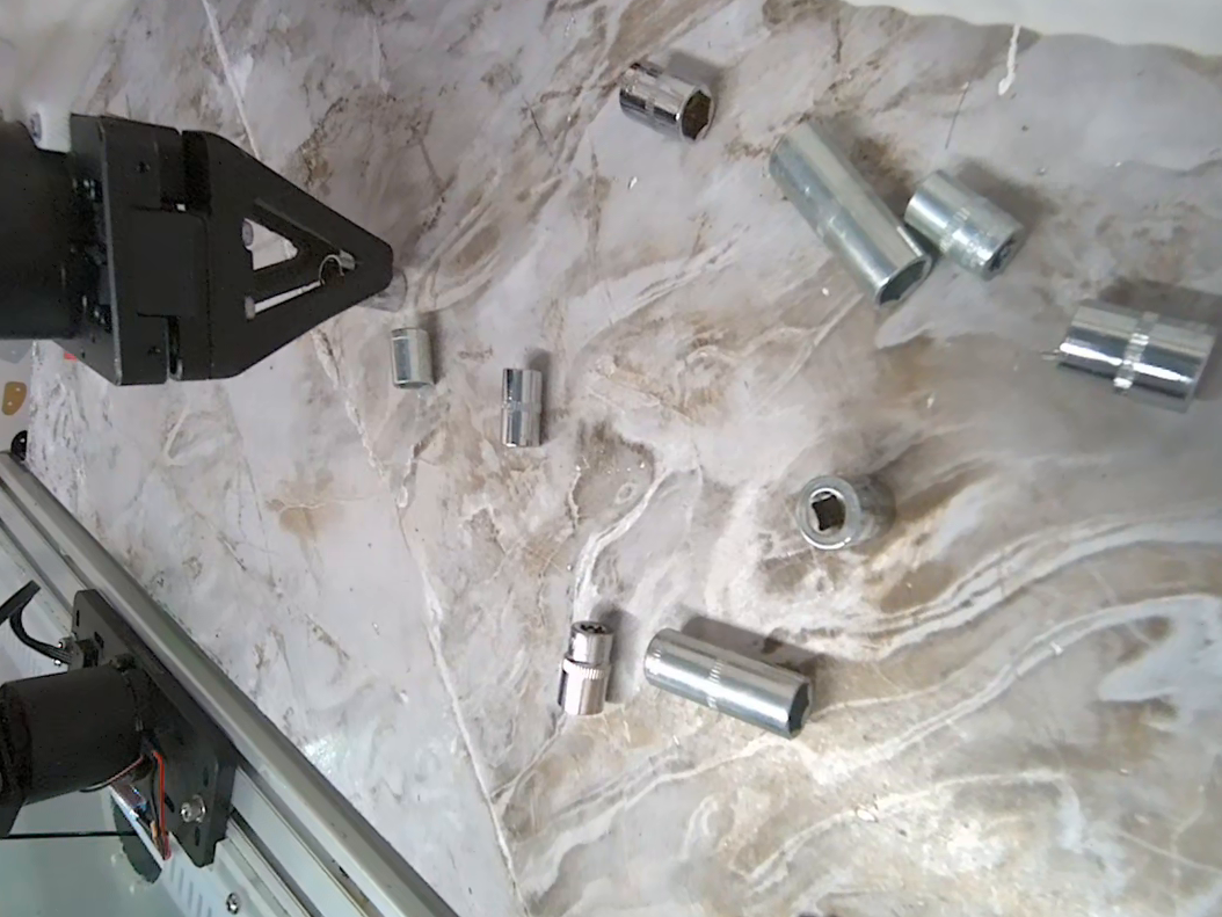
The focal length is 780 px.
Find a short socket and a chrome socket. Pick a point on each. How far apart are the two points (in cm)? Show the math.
Short socket: pixel (842, 508), depth ≈ 19.0 cm
Chrome socket: pixel (812, 169), depth ≈ 19.7 cm
Difference across the image ≈ 8.0 cm
Depth difference = 19.7 - 19.0 = 0.7 cm
Total distance = sqrt(difference across the image^2 + depth difference^2) = sqrt(8.0^2 + 0.7^2) = 8.0 cm
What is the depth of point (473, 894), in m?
0.305
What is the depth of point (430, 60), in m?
0.300
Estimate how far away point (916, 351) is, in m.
0.198
